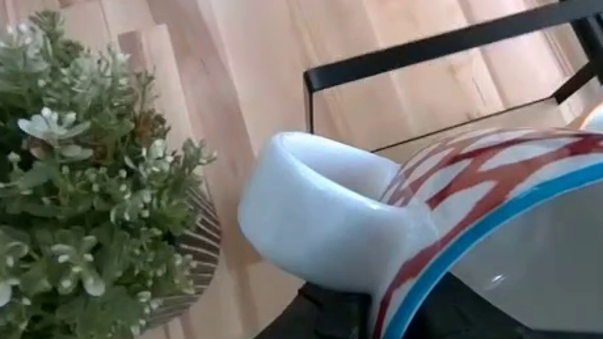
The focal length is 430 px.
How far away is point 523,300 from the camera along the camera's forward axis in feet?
0.36

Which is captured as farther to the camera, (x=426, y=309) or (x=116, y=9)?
(x=116, y=9)

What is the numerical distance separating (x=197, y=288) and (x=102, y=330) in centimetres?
14.5

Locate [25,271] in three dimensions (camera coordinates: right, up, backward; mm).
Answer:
(-88, -33, -141)

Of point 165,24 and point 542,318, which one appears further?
point 165,24

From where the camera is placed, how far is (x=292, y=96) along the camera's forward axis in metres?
0.38

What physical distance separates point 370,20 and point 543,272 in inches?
13.11

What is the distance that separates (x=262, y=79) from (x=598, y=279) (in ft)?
1.05

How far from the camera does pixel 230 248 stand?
342 millimetres

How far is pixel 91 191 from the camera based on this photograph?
158 millimetres

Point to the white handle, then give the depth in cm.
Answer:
(312,211), 8.3 cm

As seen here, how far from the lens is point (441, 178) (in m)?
0.09

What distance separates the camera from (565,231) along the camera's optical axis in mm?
106

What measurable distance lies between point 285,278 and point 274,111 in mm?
142

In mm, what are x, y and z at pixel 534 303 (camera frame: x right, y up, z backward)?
(64, -37, -110)

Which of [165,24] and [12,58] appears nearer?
[12,58]

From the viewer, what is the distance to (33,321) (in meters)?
0.15

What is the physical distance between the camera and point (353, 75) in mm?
184
